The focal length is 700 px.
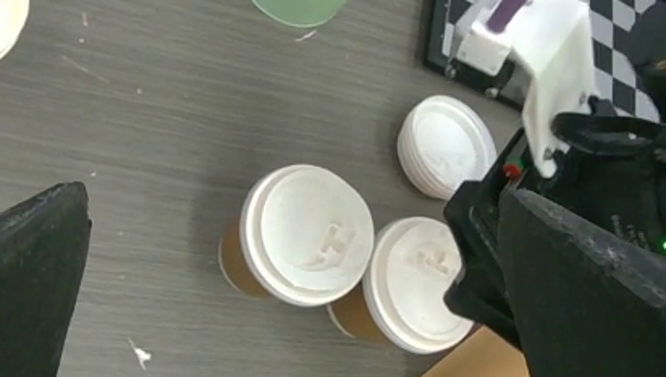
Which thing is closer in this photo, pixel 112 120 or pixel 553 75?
pixel 553 75

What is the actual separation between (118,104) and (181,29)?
3.29 inches

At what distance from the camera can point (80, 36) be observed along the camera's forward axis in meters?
0.50

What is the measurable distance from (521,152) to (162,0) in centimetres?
34.4

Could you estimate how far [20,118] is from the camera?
46.8 centimetres

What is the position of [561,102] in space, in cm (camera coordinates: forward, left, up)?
(30.6, -9.9, 3.8)

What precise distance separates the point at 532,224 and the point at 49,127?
1.377 ft

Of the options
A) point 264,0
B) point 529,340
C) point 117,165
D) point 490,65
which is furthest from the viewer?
point 264,0

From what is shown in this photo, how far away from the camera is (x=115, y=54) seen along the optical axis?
51.2 cm

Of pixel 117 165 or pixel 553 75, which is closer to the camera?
pixel 553 75

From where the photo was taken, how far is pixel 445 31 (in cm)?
65.5

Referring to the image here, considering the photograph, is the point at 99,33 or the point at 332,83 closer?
the point at 99,33

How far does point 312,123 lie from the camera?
58.0 centimetres

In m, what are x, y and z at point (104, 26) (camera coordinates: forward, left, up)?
(0.513, 0.174, 0.123)

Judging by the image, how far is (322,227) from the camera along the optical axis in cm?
44.8

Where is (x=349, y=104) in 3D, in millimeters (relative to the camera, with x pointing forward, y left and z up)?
(603, -14, 74)

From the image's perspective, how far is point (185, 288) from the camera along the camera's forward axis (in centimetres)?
49.7

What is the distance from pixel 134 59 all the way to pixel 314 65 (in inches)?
6.12

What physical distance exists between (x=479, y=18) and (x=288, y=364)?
320 millimetres

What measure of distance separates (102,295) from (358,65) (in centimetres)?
29.3

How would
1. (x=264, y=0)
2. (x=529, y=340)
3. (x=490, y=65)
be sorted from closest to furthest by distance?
(x=529, y=340)
(x=490, y=65)
(x=264, y=0)

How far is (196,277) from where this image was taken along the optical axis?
1.648ft

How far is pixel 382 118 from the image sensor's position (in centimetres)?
61.6
